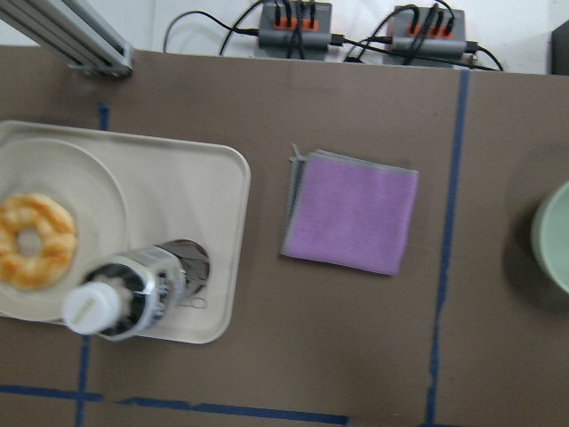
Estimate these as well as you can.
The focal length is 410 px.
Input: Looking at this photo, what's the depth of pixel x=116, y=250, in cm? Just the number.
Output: 45.7
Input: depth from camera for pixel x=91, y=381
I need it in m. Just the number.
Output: 0.469
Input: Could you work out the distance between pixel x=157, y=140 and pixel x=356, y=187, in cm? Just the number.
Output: 22.6
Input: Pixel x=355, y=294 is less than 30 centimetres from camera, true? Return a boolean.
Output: False
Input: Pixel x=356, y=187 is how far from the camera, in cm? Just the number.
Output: 44.8
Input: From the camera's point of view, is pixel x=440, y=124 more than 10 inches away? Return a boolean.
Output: True
